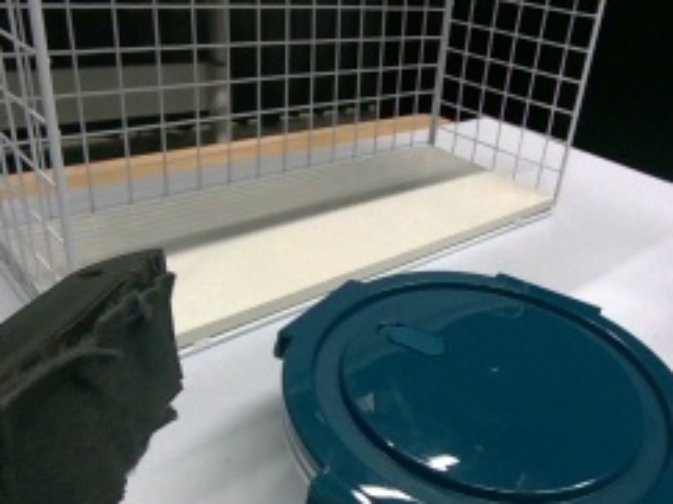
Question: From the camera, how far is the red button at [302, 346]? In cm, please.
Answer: This image doesn't seem to have a red button in it.

